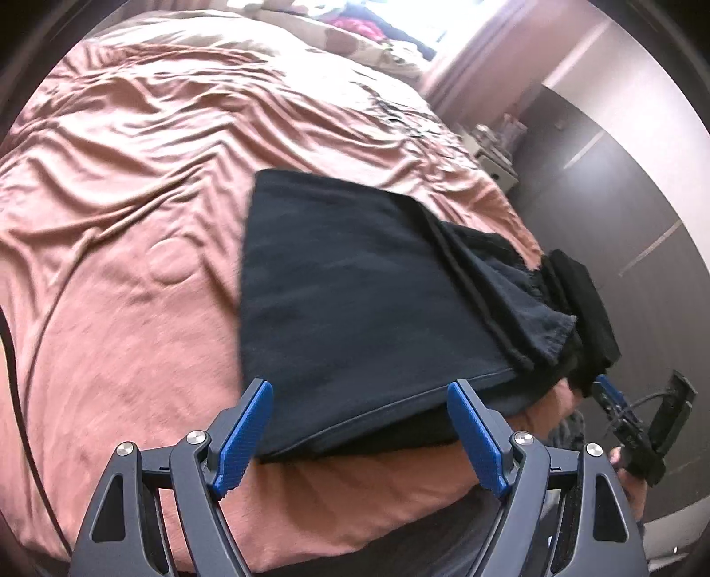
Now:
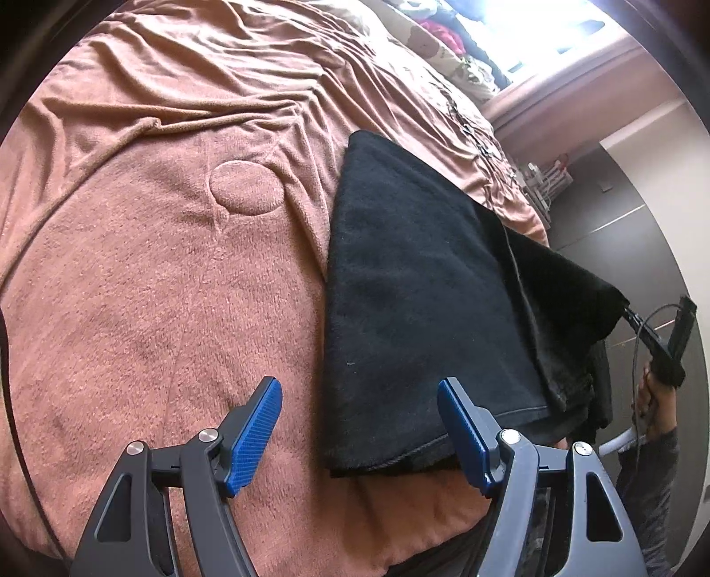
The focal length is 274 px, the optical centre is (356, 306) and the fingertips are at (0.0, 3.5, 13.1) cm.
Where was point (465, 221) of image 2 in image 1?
[382, 216]
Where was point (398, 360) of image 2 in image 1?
[300, 367]
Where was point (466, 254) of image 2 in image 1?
[384, 249]
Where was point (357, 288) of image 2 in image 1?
[259, 318]
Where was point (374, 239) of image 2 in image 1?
[275, 269]
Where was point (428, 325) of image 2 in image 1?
[336, 330]
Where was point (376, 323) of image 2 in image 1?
[277, 342]
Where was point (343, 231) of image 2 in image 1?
[246, 273]
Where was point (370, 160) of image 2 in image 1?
[267, 197]
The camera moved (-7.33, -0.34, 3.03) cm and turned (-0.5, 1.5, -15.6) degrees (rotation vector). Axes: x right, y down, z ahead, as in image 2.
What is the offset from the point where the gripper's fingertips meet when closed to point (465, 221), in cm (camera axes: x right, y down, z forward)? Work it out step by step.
Match in image 1: (382, 216)
Lens distortion: too large to triangulate
Depth ≈ 27.7 cm
Right of the camera ≈ 12.1 cm
Down from the camera ≈ -9.6 cm
From the fingertips = (right, down, depth) − fingertips = (12.1, -9.6, 27.7) − (0.0, 3.5, 13.1) = (12.1, -13.1, 14.6) cm
Between the fingers? no
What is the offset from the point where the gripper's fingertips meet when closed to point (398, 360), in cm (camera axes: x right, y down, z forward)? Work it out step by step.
Match in image 1: (300, 367)
Lens distortion: small
Corrected for the turn = (300, 367) rotated by (0.5, -1.5, 15.6) degrees = (279, 347)
Disparity in x = 279 − 398 = -119 px
Pixels from centre = 279 − 356 = -77 px
Depth = (focal length × move right − pixels from centre × move ahead) / disparity = (274 × (-7.33) − (-77) × 3.03) / (-119) = (-2008.42 − (-233.31)) / (-119) = -1775.11 / (-119) = 14.9 cm
Right of the camera = (x − centre x) × depth / focal length = (398 − 356) × 14.9 / 274 = 2.3 cm
Down from the camera = (y − centre y) × depth / focal length = (360 − 306) × 14.9 / 274 = 2.9 cm
From the fingertips = (right, down, depth) − fingertips = (2.3, 2.9, 14.9) − (0.0, 3.5, 13.1) = (2.3, -0.6, 1.8) cm
Between the fingers? no
